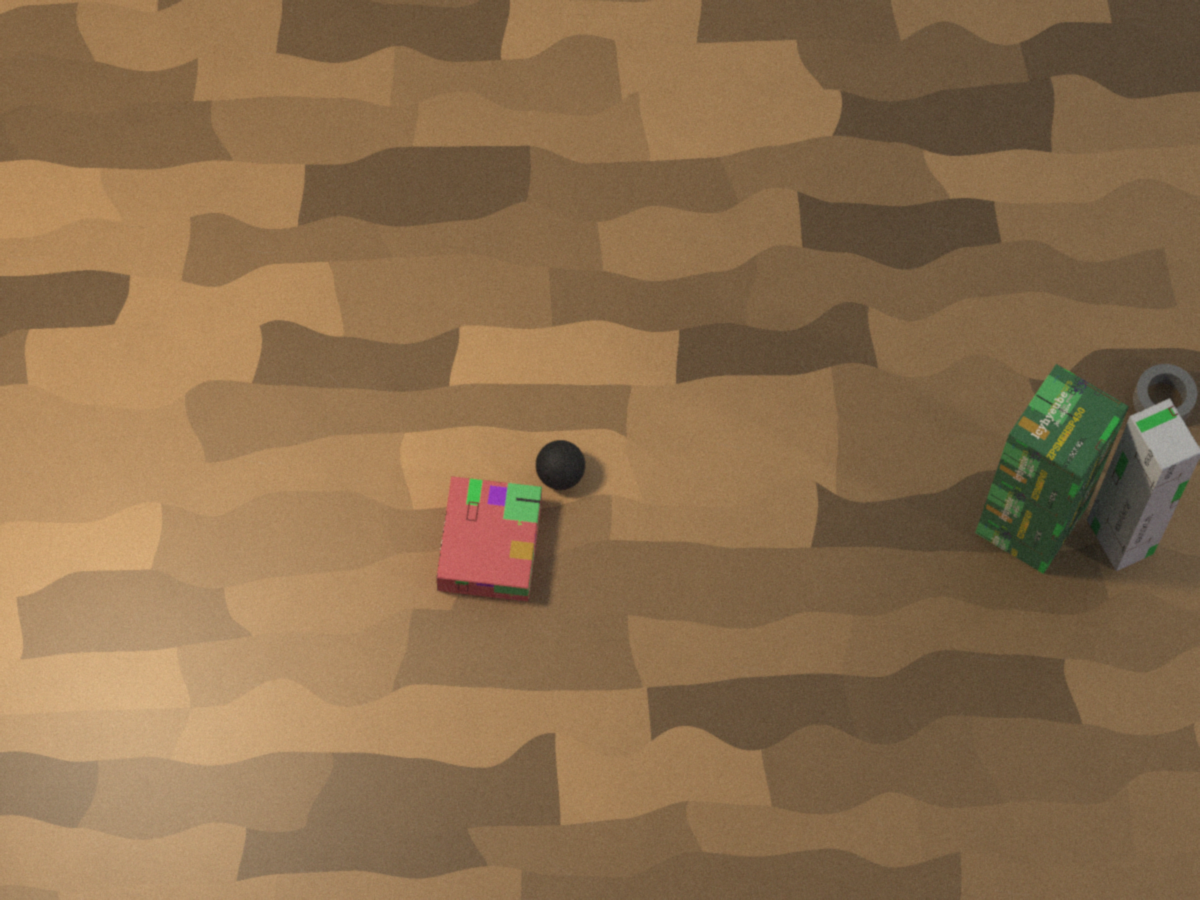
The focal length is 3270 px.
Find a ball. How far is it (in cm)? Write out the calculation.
Location: (560, 465)
Edge pixels: (535, 465), (585, 465)
Span in the image = 585 - 535 = 50 px
Physical span ≈ 3.9 cm
Depth = focal length * physical span / span in the image = 3270 * 3.9 / 50 = 255.1 cm
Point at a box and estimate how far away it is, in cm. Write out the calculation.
Location: (489, 538)
Edge pixels: (481, 595), (496, 481)
Span in the image = sqrt((496 - 481)^2 + (595 - 481)^2) = 115 px
Physical span ≈ 9.2 cm
Depth = focal length * physical span / span in the image = 3270 * 9.2 / 115 = 261.6 cm
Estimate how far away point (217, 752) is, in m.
2.506
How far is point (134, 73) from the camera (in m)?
2.742
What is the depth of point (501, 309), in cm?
266.2
